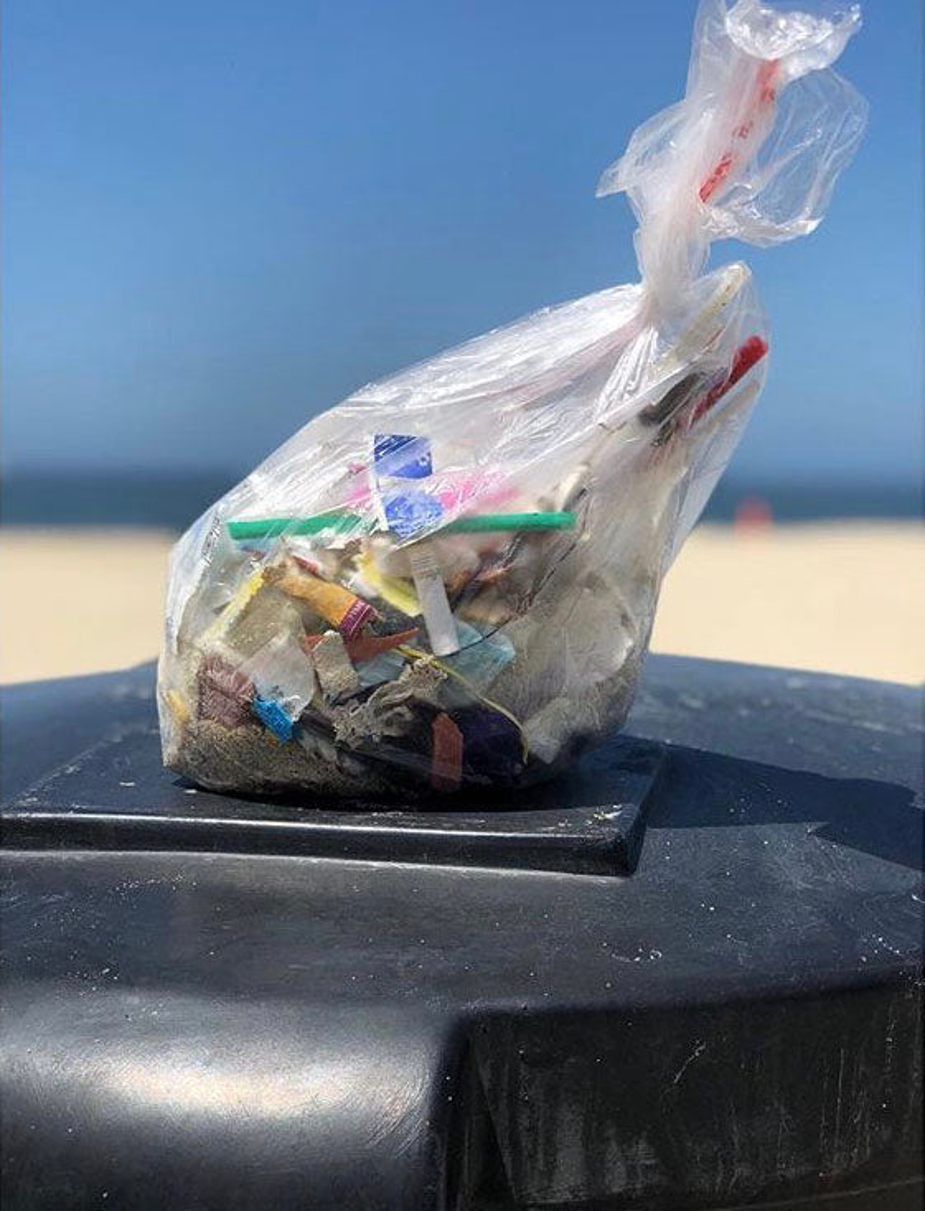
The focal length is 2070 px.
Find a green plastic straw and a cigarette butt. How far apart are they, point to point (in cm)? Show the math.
Green plastic straw: pixel (360, 526), depth: about 60.8 cm
Cigarette butt: pixel (434, 602), depth: about 60.1 cm
Difference across the image: about 3.1 cm
Depth difference = 60.8 - 60.1 = 0.7 cm
Total distance = sqrt(difference across the image^2 + depth difference^2) = sqrt(3.1^2 + 0.7^2) = 3.2 cm
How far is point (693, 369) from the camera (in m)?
0.619
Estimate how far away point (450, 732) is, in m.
0.612
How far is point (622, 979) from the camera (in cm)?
54.3
